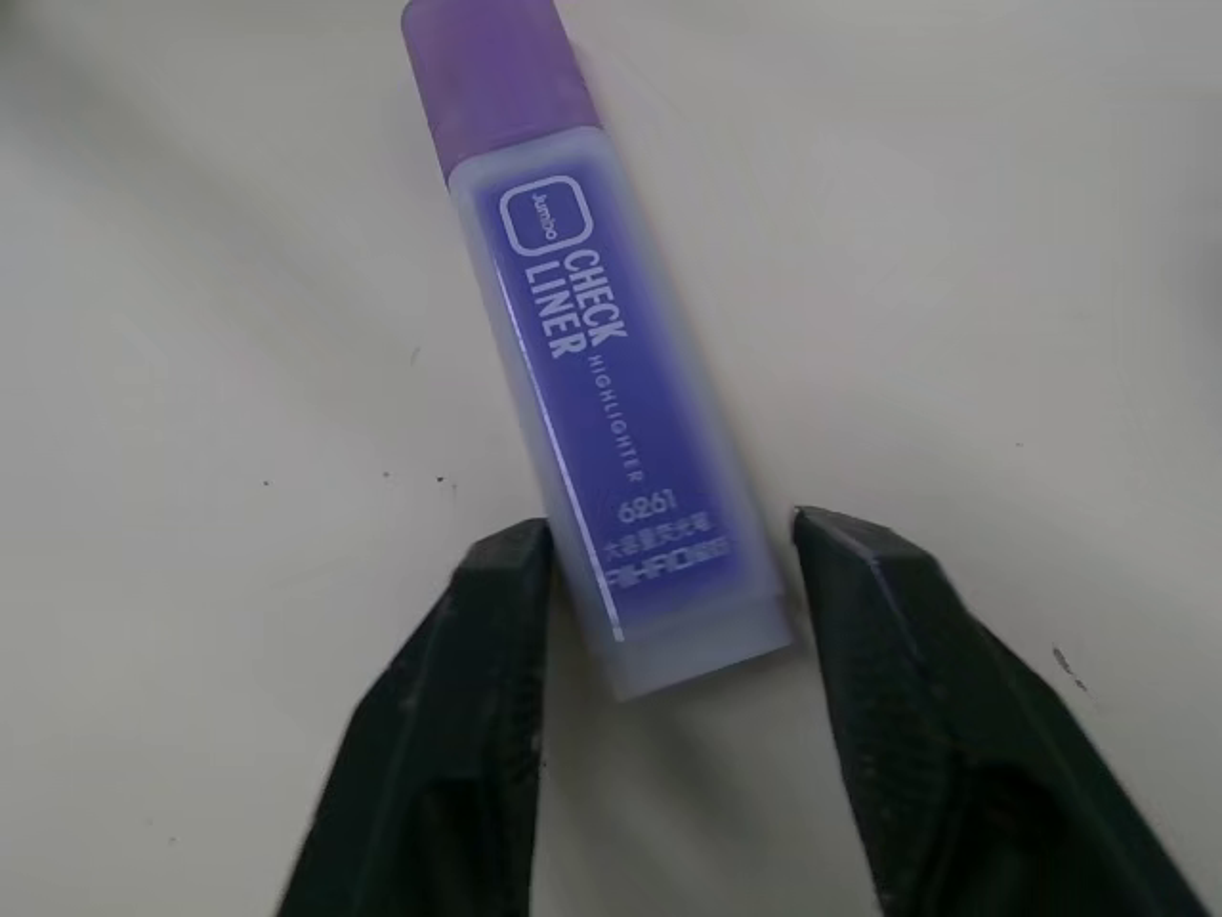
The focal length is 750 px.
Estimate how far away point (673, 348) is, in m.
0.10
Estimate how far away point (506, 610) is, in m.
0.07
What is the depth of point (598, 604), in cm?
9.0
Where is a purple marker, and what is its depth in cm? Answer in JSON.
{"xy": [655, 524], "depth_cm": 9.3}
